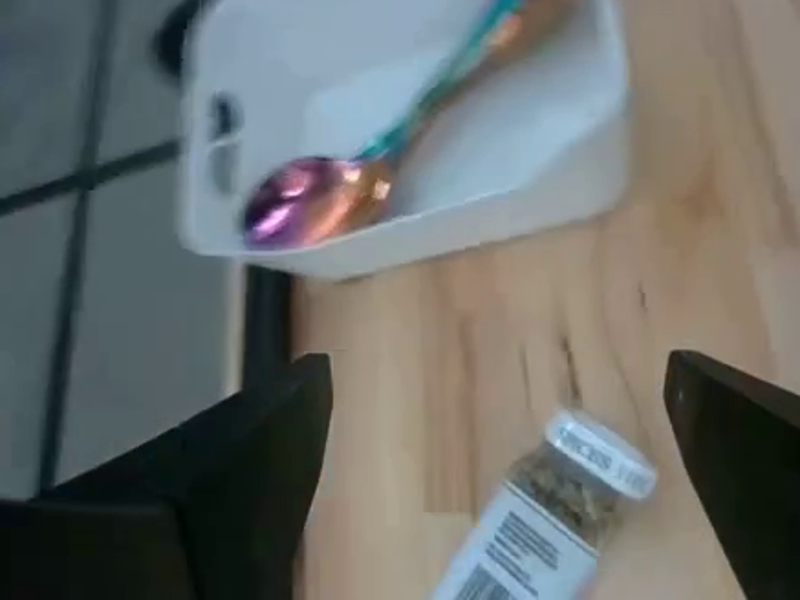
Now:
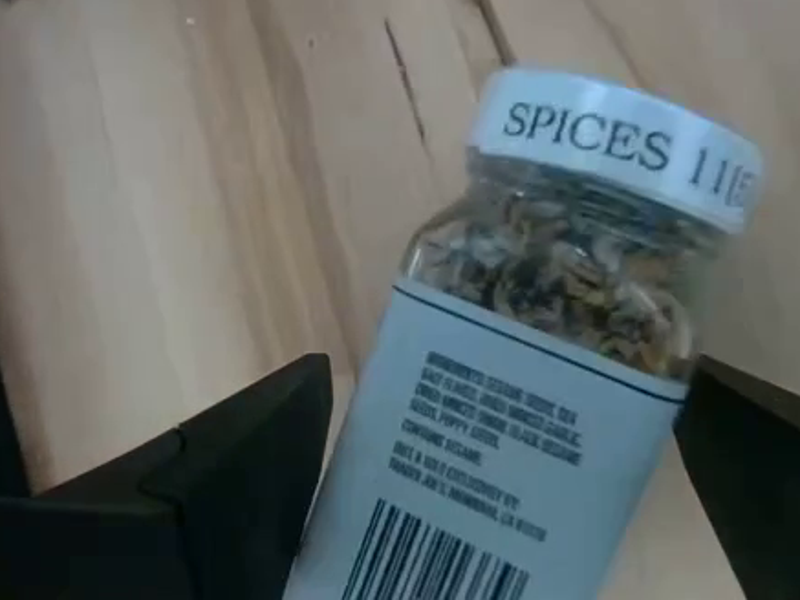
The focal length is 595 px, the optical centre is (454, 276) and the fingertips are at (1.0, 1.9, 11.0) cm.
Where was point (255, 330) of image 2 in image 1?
[428, 486]
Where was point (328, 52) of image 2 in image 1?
[491, 352]
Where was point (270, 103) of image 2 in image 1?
[458, 369]
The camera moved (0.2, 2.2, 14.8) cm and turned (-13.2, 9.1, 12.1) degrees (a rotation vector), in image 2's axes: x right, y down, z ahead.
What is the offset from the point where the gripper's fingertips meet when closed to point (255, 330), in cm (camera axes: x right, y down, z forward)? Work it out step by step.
Match in image 1: (428, 486)
Lens distortion: small
Without the rotation = (428, 486) rotated by (13.2, -9.1, -12.1) degrees = (365, 354)
Shift in x = 365 − 255 = 110 px
Pixels from centre = 365 − 454 = -89 px
Depth = (focal length × move right − pixels from centre × move ahead) ÷ shift = (595 × 0.2 − (-89) × 14.8) ÷ 110 = (119 − (-1317.2)) ÷ 110 = 1436.2 ÷ 110 = 13.1 cm
Right of the camera = (x − centre x) × depth ÷ focal length = (255 − 454) × 13.1 ÷ 595 = -4.4 cm
Down from the camera = (y − centre y) × depth ÷ focal length = (330 − 276) × 13.1 ÷ 595 = 1.2 cm
Offset = (right, down, depth) − fingertips = (-4.4, 1.2, 13.1) − (1.0, 1.9, 11.0) = (-5.4, -0.7, 2.1) cm
If I closed now, would that point be between the fingertips? no
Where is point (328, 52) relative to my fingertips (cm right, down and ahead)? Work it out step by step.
Match in image 1: (491, 352)
Lens distortion: small
Without the rotation = (491, 352) rotated by (13.2, -9.1, -12.1) degrees = (397, 216)
Shift in y = 216 − 52 = 164 px
Pixels from centre = 216 − 276 = -60 px
Depth = (focal length × move down − pixels from centre × move ahead) ÷ shift = (595 × 2.2 − (-60) × 14.8) ÷ 164 = (1309 − (-888)) ÷ 164 = 2197 ÷ 164 = 13.4 cm
Right of the camera = (x − centre x) × depth ÷ focal length = (328 − 454) × 13.4 ÷ 595 = -2.8 cm
Down from the camera = (y − centre y) × depth ÷ focal length = (52 − 276) × 13.4 ÷ 595 = -5.0 cm
Offset = (right, down, depth) − fingertips = (-2.8, -5.0, 13.4) − (1.0, 1.9, 11.0) = (-3.8, -6.9, 2.4) cm
If I closed now, would that point be between the fingertips? no
